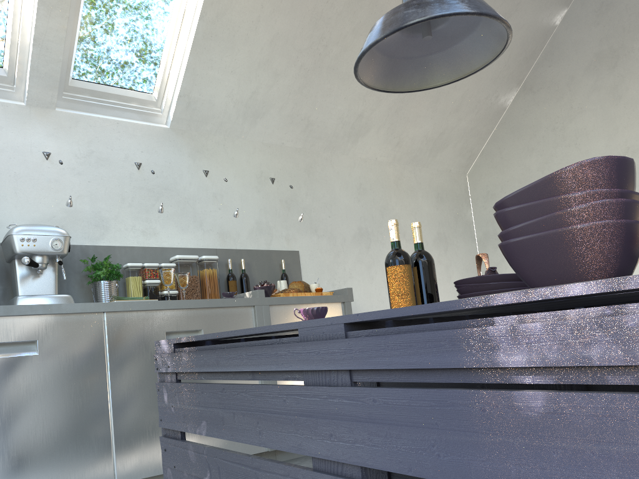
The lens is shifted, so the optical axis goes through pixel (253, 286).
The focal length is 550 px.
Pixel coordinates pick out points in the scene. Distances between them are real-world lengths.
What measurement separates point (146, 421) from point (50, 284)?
95 cm

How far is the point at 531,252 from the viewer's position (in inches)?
36.2

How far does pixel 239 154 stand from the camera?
167 inches

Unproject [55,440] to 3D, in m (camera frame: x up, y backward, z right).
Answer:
(-0.77, -2.71, -0.98)

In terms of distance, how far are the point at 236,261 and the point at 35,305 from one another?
169cm

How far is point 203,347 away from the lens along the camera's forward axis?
136cm

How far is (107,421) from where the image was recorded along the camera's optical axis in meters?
2.86

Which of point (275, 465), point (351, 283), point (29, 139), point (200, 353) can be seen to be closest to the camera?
point (275, 465)

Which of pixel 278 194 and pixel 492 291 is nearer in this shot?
pixel 492 291

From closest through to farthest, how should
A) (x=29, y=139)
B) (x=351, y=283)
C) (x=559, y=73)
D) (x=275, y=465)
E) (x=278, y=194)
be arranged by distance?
(x=275, y=465), (x=29, y=139), (x=278, y=194), (x=351, y=283), (x=559, y=73)

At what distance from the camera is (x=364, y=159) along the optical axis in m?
5.00

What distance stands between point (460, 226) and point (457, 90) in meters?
1.37

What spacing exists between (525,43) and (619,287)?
5372 mm

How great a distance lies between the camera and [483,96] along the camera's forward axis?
17.0 feet

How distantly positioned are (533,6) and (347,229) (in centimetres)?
252

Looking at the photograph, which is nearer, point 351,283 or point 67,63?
point 67,63

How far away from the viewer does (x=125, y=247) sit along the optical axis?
3617mm

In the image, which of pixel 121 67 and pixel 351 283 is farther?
pixel 351 283

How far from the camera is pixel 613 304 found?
1.32 meters

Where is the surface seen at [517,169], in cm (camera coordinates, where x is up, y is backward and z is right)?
(115, -537, 262)

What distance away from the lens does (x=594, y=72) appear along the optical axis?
476 centimetres

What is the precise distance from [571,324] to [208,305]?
8.94 feet

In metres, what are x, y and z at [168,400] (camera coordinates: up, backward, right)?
(-0.32, -1.51, -0.24)
